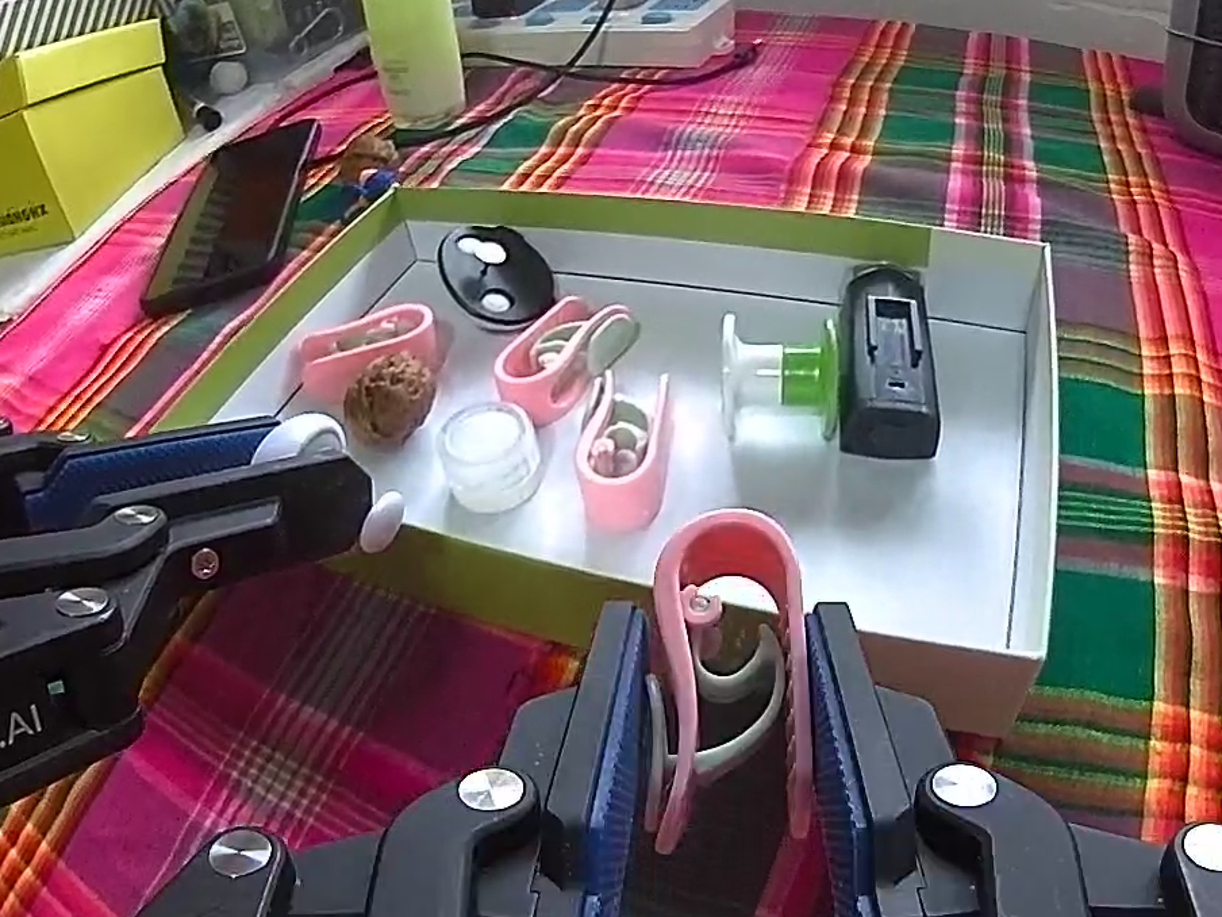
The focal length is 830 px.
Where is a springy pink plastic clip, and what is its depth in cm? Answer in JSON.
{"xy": [626, 437], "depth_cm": 22.5}
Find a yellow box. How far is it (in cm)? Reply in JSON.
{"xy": [26, 150], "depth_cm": 35.7}
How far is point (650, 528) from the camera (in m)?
0.216
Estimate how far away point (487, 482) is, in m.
0.215
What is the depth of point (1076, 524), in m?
0.207
